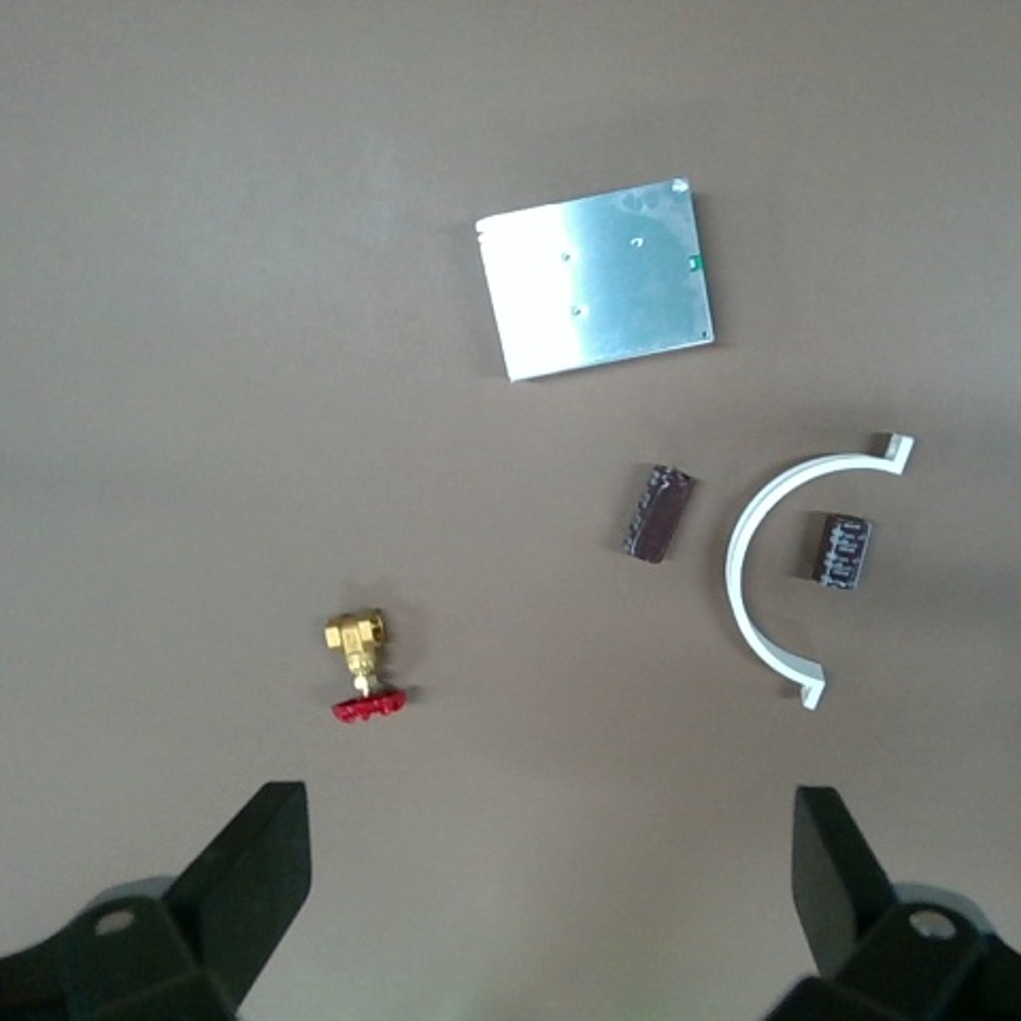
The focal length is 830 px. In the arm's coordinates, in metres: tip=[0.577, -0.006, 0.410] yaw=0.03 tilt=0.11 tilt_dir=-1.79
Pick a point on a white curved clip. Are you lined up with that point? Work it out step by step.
White curved clip: at (788, 664)
Where the gripper would land: (603, 491)
Gap right in the image ≈ 0.126 m
Gap up in the image ≈ -0.122 m
Image right, in the arm's axes = (cos(yaw), sin(yaw)) = (cos(0.03), sin(0.03)) = (1.000, 0.030)
Image up, in the arm's axes = (-sin(yaw), cos(yaw)) = (-0.030, 1.000)
Move = gap right × image right + gap up × image up = 0.126 × (1.000, 0.030) + (-0.122) × (-0.030, 1.000) = (0.130, -0.118) m
New position = tip + move = (0.577, -0.006) + (0.130, -0.118) = (0.707, -0.124) m
Distance to move = √(0.130² + (-0.118)²) = 0.176 m
Lined up (within 0.02 m)? 0.176 ≥ 0.02, so no
